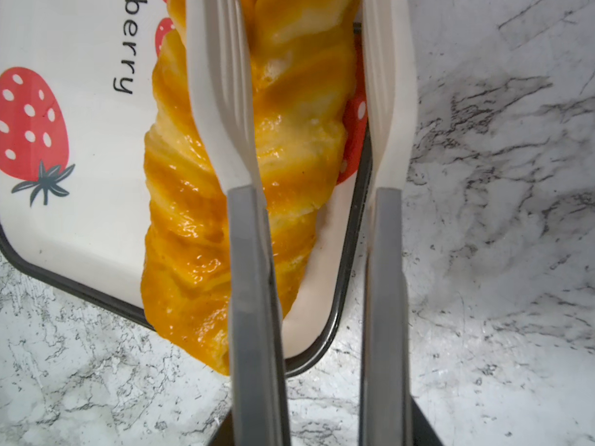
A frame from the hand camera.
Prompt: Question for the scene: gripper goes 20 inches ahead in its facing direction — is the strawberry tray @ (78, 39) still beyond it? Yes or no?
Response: No

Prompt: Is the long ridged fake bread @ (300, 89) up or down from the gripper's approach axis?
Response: Up

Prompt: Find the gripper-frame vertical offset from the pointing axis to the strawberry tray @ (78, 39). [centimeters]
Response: Up: 8.9 centimeters

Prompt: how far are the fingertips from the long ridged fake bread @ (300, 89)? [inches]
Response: About 4.2 inches

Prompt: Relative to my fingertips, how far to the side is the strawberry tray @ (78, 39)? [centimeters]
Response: Left: 15.7 centimeters

